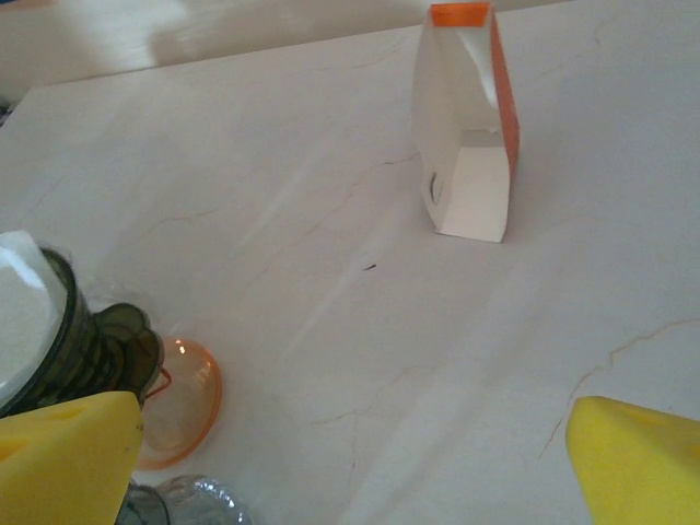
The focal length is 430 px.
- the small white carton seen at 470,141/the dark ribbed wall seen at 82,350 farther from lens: the small white carton
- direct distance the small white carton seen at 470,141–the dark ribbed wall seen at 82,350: 36 centimetres
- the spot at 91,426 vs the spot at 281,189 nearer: the spot at 91,426
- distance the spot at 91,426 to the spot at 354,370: 27 centimetres
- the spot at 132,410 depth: 9 centimetres
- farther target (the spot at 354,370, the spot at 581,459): the spot at 354,370
